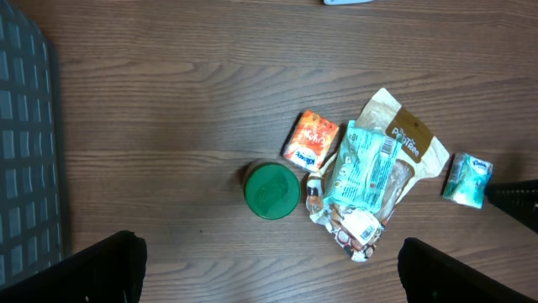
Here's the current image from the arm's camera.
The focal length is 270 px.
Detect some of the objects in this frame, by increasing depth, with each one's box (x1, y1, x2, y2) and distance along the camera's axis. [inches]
- gray plastic basket: [0, 1, 66, 289]; 10.9 in
- green lid jar: [244, 160, 301, 220]; 12.5 in
- light blue packet: [324, 120, 402, 213]; 14.6 in
- orange and white box: [282, 110, 339, 173]; 14.8 in
- brown and white snack bag: [306, 88, 449, 262]; 15.8 in
- small teal packet: [443, 153, 493, 209]; 16.2 in

